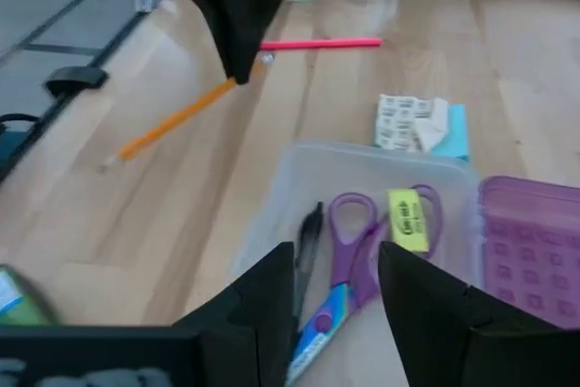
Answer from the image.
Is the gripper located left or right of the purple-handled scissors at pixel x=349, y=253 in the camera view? left
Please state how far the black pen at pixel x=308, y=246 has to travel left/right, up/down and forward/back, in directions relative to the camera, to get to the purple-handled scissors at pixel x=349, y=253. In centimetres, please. right 2.5 cm; down 0.3 cm; back 0.8 cm
